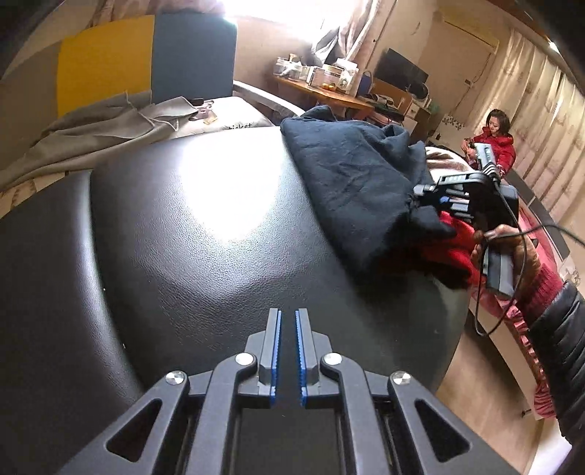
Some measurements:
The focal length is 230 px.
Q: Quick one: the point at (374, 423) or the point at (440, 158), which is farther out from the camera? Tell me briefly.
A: The point at (440, 158), I'd say.
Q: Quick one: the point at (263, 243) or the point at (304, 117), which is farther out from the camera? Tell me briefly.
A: The point at (304, 117), I'd say.
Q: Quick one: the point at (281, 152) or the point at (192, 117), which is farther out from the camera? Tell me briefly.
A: The point at (192, 117), I'd say.
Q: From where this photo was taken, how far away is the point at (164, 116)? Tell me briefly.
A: Close to 523mm.
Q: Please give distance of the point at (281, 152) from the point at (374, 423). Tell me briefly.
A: Somewhere around 450mm.
